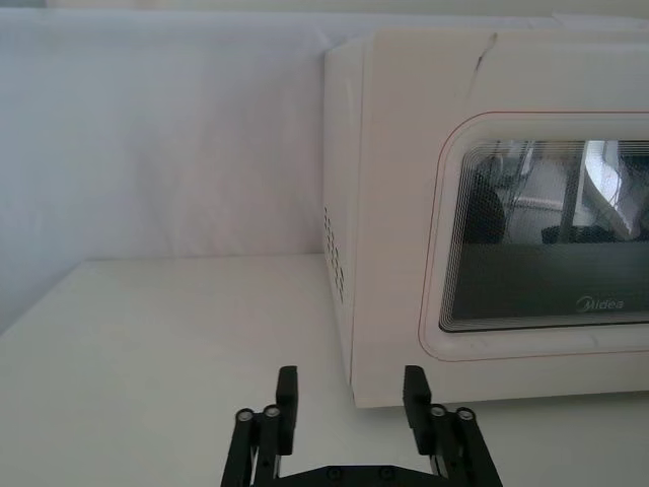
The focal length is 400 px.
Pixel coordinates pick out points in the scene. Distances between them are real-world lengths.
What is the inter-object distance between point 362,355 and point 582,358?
6.05 inches

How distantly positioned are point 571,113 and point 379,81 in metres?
0.10

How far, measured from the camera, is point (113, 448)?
0.905 ft

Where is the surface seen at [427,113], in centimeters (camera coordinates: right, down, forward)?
(5.0, -6.6, 20.2)

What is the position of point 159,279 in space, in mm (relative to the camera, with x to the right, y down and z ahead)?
(-200, 43, 477)

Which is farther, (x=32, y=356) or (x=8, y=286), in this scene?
(x=8, y=286)

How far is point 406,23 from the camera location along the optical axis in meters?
0.45

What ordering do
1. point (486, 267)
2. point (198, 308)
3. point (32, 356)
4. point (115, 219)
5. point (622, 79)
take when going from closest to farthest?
point (622, 79) → point (486, 267) → point (32, 356) → point (198, 308) → point (115, 219)

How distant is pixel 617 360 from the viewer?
279 millimetres

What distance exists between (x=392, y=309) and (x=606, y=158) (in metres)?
0.15

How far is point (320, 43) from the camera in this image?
17.63 inches

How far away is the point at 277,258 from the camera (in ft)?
1.75

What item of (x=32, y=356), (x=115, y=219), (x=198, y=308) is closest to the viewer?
(x=32, y=356)

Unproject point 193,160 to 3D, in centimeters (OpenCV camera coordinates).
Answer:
(-16.4, -10.1, 49.0)

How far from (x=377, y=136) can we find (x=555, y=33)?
9.9 cm

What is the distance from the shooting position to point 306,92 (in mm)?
468

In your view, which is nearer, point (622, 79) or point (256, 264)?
point (622, 79)

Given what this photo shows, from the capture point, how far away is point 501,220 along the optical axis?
240mm

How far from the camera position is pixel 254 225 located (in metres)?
0.53

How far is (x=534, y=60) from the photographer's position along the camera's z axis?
0.639 feet

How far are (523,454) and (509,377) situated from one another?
0.05 meters

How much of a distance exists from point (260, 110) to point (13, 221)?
340 millimetres

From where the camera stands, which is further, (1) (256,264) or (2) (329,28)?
(1) (256,264)
